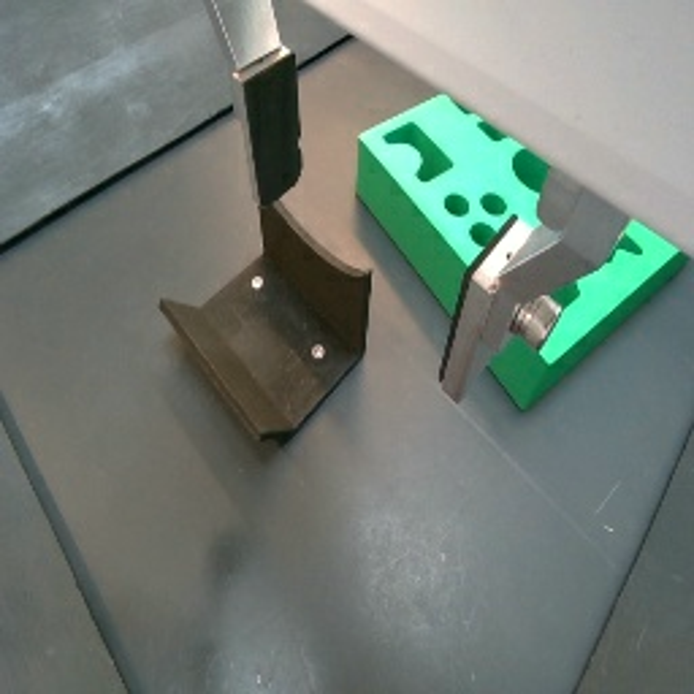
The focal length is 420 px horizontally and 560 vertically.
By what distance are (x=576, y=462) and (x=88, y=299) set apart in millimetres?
405

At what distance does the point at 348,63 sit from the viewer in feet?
1.77

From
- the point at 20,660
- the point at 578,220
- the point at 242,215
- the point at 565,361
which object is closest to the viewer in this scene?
the point at 578,220

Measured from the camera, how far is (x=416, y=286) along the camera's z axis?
0.38 meters

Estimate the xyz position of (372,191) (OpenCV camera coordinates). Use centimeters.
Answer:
(3.2, -11.1, 40.3)

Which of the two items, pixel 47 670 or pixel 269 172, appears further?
pixel 47 670

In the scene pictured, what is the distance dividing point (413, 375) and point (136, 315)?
0.23 m

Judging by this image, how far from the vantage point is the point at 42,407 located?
31.7cm

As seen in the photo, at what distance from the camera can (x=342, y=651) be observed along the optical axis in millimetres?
250

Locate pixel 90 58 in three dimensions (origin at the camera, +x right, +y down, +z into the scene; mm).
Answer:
(-245, -214, 414)

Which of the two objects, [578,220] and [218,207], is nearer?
[578,220]

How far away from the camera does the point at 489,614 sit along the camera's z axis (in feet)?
0.85

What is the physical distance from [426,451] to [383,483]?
3.8 cm

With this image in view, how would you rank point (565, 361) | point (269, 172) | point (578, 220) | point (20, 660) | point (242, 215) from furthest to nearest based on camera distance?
point (242, 215) → point (565, 361) → point (20, 660) → point (269, 172) → point (578, 220)

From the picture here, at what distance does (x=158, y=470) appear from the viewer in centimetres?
29.7

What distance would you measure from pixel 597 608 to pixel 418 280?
225mm

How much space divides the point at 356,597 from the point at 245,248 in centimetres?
24.9

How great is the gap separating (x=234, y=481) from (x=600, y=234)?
25.9 centimetres

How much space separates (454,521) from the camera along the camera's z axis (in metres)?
0.28

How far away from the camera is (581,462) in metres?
0.31

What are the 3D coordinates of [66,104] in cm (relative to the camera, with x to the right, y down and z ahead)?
(-26.3, -17.5, 40.3)

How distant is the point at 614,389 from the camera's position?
33.4cm

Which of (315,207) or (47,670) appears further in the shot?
(315,207)
